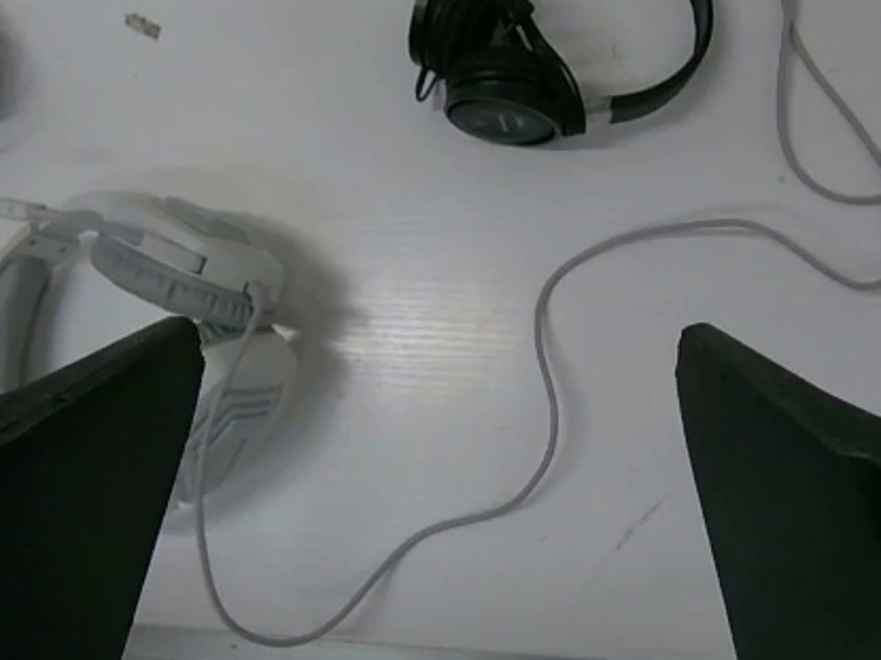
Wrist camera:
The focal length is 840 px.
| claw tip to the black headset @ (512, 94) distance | 310mm |
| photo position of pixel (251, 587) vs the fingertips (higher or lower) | lower |
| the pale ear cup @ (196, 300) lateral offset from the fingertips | left 133mm |
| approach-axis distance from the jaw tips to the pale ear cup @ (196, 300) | 165mm |
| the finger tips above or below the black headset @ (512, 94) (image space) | below |
